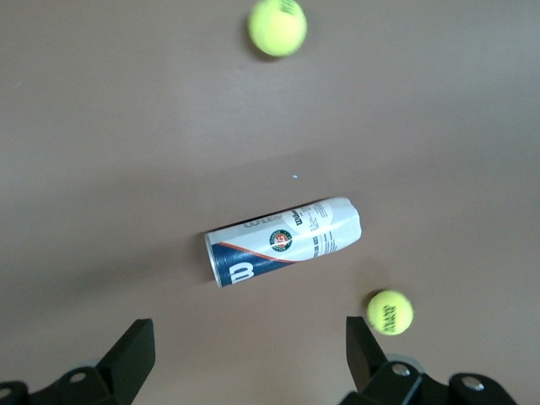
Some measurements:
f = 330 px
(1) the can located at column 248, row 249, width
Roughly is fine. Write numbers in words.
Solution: Seven centimetres.
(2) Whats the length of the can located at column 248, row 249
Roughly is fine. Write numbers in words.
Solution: Twenty-one centimetres.
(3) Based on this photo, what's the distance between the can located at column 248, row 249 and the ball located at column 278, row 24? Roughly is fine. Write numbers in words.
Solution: Twenty-seven centimetres.
